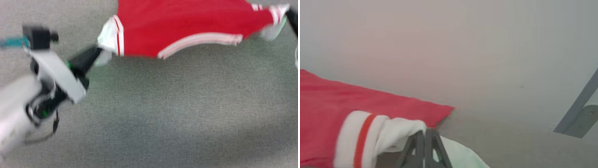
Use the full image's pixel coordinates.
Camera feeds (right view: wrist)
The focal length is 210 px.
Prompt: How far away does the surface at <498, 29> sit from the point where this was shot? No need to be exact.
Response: 40 cm

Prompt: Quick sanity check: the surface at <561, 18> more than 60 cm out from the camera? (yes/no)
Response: no

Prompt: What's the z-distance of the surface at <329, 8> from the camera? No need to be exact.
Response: 40 cm

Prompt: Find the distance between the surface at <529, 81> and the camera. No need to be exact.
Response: 46 cm

